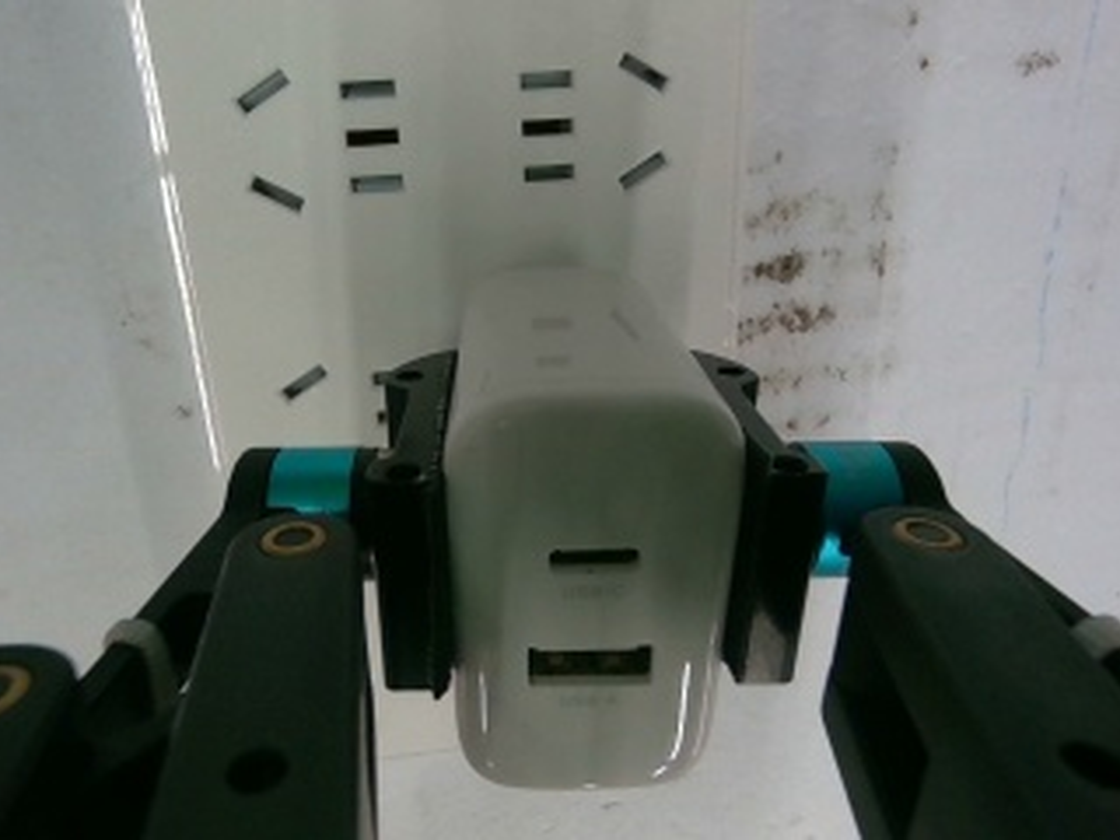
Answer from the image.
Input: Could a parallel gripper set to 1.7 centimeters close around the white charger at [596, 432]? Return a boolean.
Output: False
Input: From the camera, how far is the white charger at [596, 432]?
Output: About 3.0 inches.
